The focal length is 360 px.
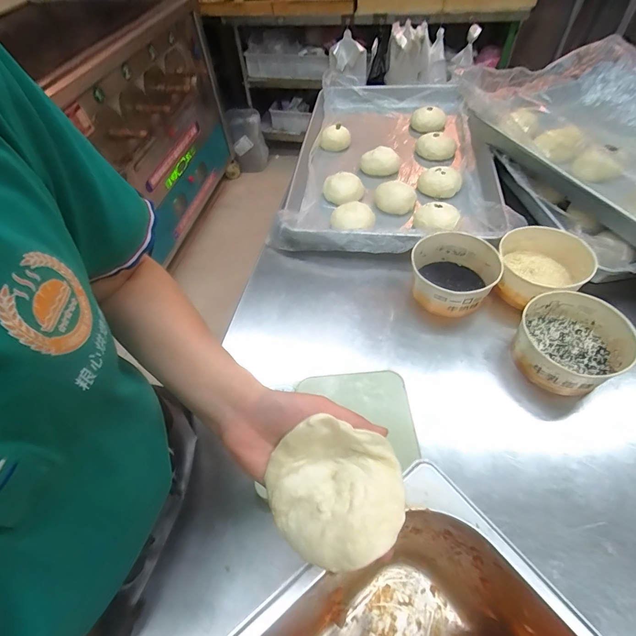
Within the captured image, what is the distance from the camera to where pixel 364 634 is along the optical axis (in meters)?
0.35

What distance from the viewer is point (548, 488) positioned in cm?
42.3

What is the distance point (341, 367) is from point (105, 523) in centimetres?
35.3

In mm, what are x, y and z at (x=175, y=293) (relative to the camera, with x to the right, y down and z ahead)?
(-146, -25, 371)

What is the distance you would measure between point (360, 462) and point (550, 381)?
333 mm

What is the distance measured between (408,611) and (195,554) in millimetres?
231

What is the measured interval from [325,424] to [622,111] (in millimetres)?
978

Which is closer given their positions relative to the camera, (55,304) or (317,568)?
(55,304)

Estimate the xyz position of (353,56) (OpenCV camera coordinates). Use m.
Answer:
(0.203, -1.517, 2.099)

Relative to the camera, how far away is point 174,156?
1.82 metres

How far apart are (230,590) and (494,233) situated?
63.3cm

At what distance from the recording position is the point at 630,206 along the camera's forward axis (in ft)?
1.88

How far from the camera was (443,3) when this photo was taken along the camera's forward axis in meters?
2.13

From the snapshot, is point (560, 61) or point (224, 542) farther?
point (560, 61)

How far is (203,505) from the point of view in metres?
0.43

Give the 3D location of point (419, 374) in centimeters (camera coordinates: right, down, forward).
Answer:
(14.3, 8.0, 51.1)

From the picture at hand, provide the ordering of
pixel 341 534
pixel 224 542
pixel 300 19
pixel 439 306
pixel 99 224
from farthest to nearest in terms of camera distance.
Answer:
pixel 300 19 > pixel 439 306 > pixel 224 542 > pixel 99 224 > pixel 341 534

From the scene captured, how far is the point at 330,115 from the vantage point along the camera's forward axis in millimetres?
1002

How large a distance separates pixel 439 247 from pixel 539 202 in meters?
0.22

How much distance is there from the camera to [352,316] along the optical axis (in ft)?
1.92

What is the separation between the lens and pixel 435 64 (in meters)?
2.05

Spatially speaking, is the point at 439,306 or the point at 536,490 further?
the point at 439,306

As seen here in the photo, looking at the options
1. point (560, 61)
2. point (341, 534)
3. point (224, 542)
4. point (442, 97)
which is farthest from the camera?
point (442, 97)
